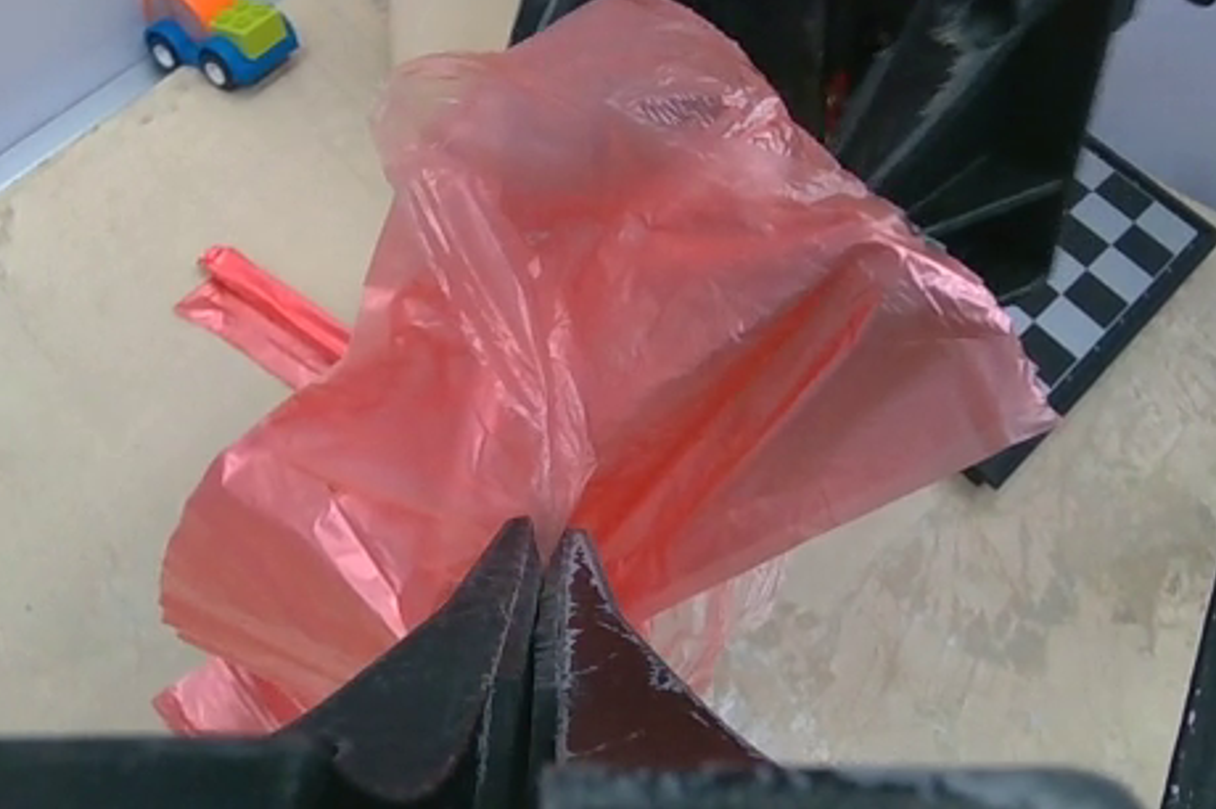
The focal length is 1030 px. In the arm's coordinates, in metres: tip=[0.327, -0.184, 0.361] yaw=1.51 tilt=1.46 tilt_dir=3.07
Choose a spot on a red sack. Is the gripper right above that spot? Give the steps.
Red sack: pixel (648, 329)
Spot straight below the gripper: (546, 548)
Gap right in the image ≈ 0.012 m
Gap up in the image ≈ 0.025 m
Image right, in the arm's axes = (cos(yaw), sin(yaw)) = (cos(1.51), sin(1.51)) = (0.061, 0.998)
Image up, in the arm's axes = (-sin(yaw), cos(yaw)) = (-0.998, 0.061)
Move = gap right · image right + gap up · image up = 0.012 · (0.061, 0.998) + 0.025 · (-0.998, 0.061) = (-0.024, 0.014) m
Goal = tip + move = (0.327, -0.184) + (-0.024, 0.014) = (0.303, -0.170) m
Distance to move = √((-0.024)² + 0.014²) = 0.028 m
Lined up (within 0.02 m)? 0.028 ≥ 0.02, so no
